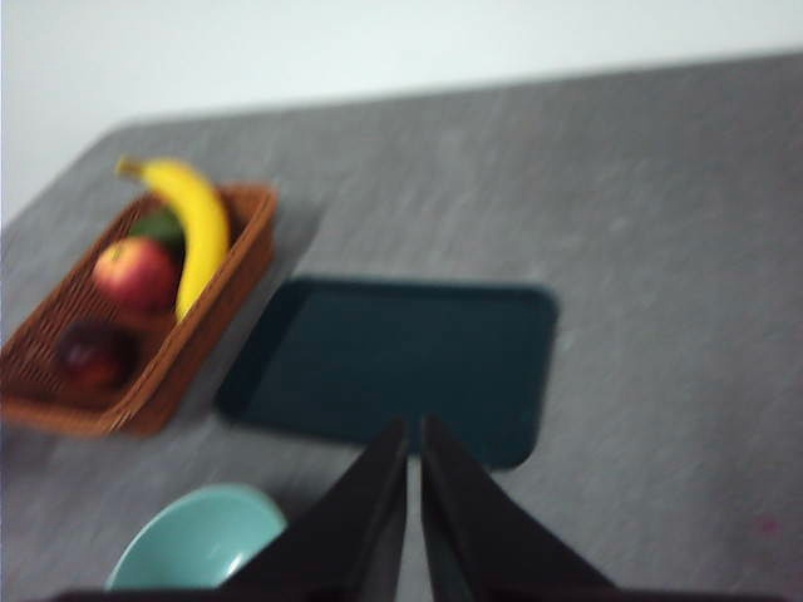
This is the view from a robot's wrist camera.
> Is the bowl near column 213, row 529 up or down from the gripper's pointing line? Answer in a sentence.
For pointing at the bowl near column 213, row 529, the required vertical shift in the tool frame is down.
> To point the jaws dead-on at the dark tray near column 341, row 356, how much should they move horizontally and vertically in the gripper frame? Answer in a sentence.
To center the dark tray near column 341, row 356 on the tool axis, the gripper moves 0.059 m left and 0.145 m down.
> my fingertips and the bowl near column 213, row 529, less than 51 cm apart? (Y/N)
Y
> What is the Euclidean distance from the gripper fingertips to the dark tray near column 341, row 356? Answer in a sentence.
Measured at the fingertips, my distance to the dark tray near column 341, row 356 is 0.357 m.
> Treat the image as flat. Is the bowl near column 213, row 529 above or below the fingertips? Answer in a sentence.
The bowl near column 213, row 529 appears below the fingertips in the image.
